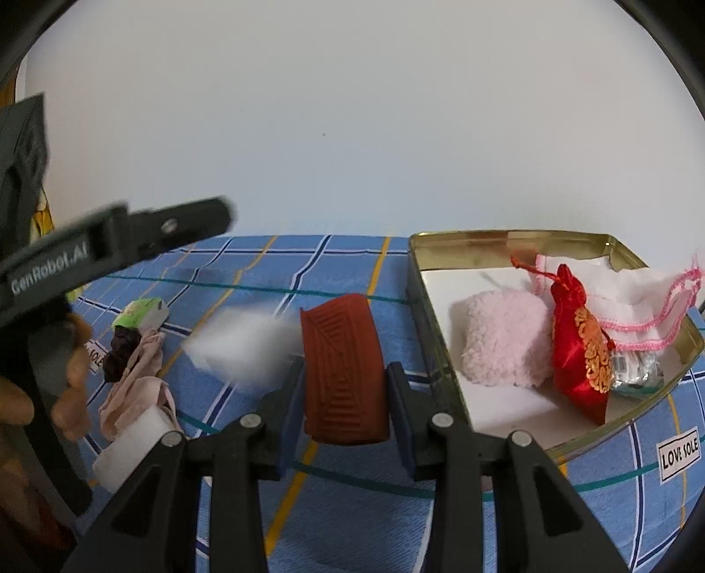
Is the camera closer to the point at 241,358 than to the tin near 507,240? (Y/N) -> Y
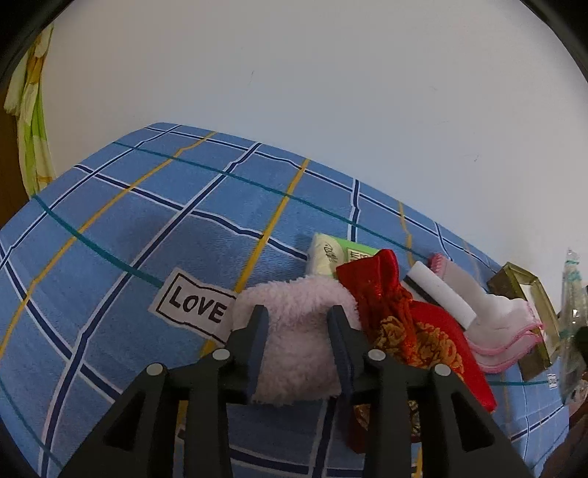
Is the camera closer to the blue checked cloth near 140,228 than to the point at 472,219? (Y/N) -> Y
